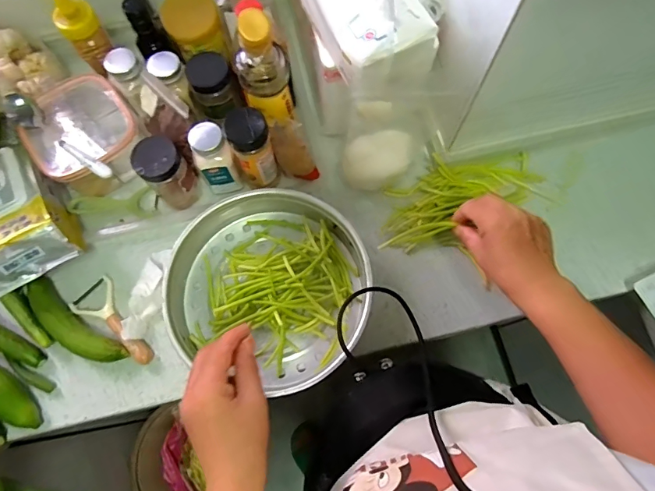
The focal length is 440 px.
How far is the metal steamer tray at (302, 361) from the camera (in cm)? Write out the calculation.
Edge pixels: (164, 300), (372, 300)
Actual span: about 27.6 cm
Span in pixels = 372 - 164 = 208 px
Depth = focal length * actual span / span in pixels = 440 * 27.6 / 208 = 58.4 cm
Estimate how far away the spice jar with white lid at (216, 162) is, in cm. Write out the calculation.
Edge pixels: (200, 122), (225, 194)
Actual span: about 10.4 cm
Span in pixels = sqrt((225 - 200)^2 + (194 - 122)^2) = 76 px
Depth = focal length * actual span / span in pixels = 440 * 10.4 / 76 = 60.2 cm
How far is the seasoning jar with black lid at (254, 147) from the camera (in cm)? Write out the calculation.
Edge pixels: (237, 107), (270, 186)
Actual span: about 11.5 cm
Span in pixels = sqrt((270 - 237)^2 + (186 - 107)^2) = 86 px
Depth = focal length * actual span / span in pixels = 440 * 11.5 / 86 = 58.8 cm
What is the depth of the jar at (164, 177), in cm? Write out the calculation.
Edge pixels: (139, 141), (196, 201)
Actual span: about 11.3 cm
Span in pixels = sqrt((196 - 139)^2 + (201 - 141)^2) = 83 px
Depth = focal length * actual span / span in pixels = 440 * 11.3 / 83 = 59.9 cm
